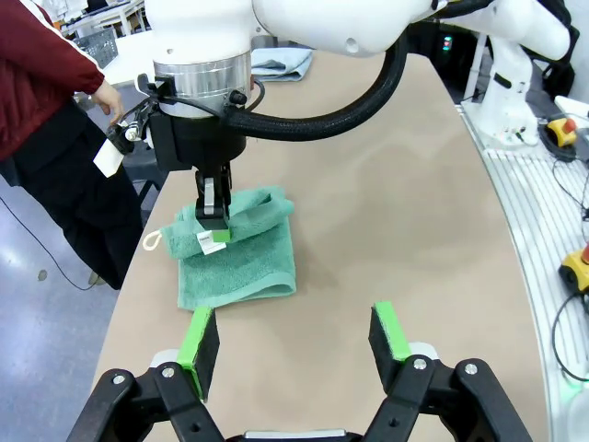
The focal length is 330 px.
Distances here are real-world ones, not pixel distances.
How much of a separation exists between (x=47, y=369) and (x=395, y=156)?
1714 millimetres

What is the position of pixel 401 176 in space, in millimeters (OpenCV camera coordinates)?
(188, -88, 552)

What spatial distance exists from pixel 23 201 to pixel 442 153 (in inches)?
108.00

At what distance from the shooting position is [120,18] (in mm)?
2655

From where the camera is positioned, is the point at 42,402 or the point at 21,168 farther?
the point at 42,402

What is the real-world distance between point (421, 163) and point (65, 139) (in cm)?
82.0

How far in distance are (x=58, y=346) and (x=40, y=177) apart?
104.9 centimetres

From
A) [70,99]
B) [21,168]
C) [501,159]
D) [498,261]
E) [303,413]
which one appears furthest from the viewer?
[501,159]

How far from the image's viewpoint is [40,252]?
1637 mm

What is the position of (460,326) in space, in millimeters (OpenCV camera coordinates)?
(216, 128, 381)

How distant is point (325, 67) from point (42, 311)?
176.3 cm

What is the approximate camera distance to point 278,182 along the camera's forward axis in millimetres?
561

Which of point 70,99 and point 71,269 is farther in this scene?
point 71,269

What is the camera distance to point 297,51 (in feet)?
2.820

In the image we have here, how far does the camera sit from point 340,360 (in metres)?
0.373

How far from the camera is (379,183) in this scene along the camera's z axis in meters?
0.544

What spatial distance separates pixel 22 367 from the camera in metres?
1.192

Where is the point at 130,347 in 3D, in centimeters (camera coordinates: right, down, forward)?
(-21.9, 16.2, 39.5)

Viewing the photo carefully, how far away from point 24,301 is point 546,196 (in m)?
2.357

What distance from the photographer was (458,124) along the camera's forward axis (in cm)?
64.1

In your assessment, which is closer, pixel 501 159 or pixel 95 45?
pixel 501 159

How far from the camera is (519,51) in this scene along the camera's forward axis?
623 millimetres

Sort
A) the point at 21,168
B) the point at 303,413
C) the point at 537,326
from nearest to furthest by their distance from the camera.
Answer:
the point at 303,413 < the point at 537,326 < the point at 21,168
